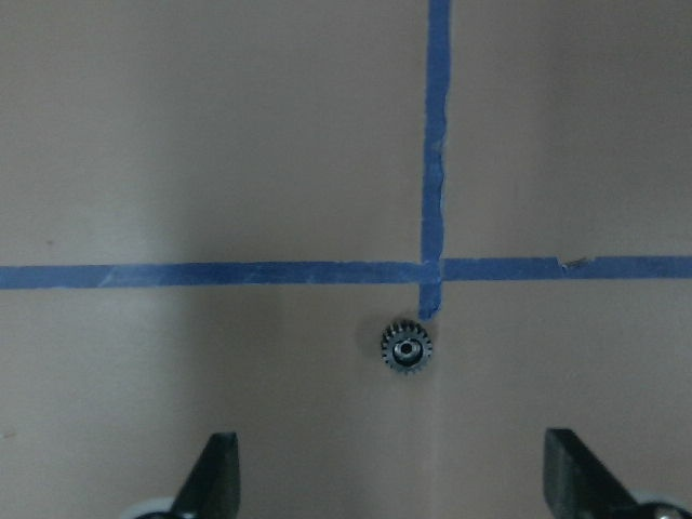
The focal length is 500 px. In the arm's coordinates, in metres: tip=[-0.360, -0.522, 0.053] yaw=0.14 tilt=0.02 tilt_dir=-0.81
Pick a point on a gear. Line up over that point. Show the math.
Gear: pixel (407, 345)
Going straight down, the gripper lands at: (375, 370)
Offset right in the picture: about 0.014 m
Offset up in the picture: about 0.013 m
Picture right, in the arm's axes = (cos(yaw), sin(yaw)) = (cos(0.14), sin(0.14)) = (0.990, 0.140)
Picture up, in the arm's axes = (-sin(yaw), cos(yaw)) = (-0.140, 0.990)
Move = offset right * picture right + offset up * picture up = 0.014 * (0.990, 0.140) + 0.013 * (-0.140, 0.990) = (0.012, 0.015) m
Target = tip + move = (-0.360, -0.522) + (0.012, 0.015) = (-0.348, -0.507) m
Distance to move = sqrt(0.012^2 + 0.015^2) = 0.019 m
Already lined up (within 0.02 m)? 0.019 < 0.02, so yes
